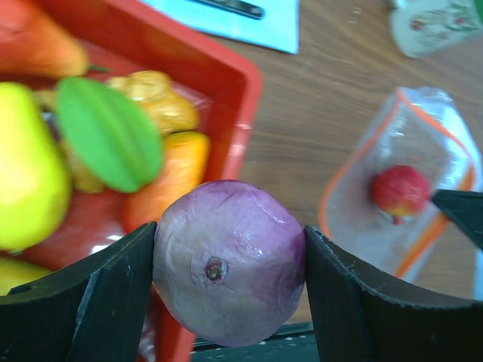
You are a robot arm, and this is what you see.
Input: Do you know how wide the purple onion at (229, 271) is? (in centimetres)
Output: About 6.3 cm, judging by the image.
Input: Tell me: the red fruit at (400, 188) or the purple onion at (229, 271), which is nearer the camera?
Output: Pretty sure it's the purple onion.
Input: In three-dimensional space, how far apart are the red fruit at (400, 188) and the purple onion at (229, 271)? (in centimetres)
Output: Roughly 32.2 cm.
